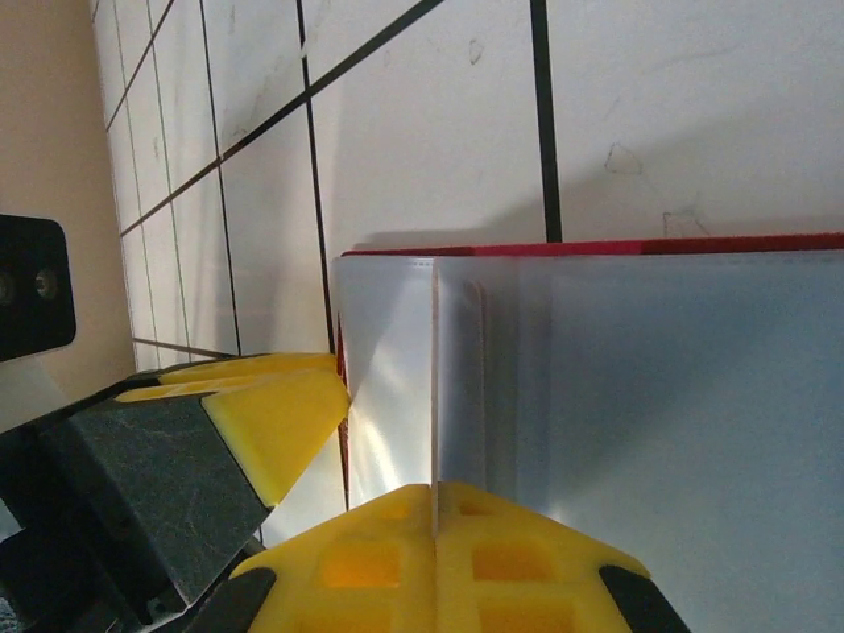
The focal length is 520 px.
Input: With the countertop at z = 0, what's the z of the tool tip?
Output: I'd estimate 0.034 metres.
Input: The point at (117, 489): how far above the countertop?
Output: It's 0.073 metres up.
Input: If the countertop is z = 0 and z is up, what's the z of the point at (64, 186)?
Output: Its height is 0.034 metres.
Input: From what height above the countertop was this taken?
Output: It's 0.089 metres up.
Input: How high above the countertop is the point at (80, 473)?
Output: It's 0.080 metres up.
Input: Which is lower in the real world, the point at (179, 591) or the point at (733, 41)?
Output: It's the point at (733, 41).
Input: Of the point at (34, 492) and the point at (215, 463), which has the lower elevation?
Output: It's the point at (215, 463).
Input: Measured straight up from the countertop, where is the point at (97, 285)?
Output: It's 0.017 metres up.
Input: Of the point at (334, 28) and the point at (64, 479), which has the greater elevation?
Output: It's the point at (64, 479).
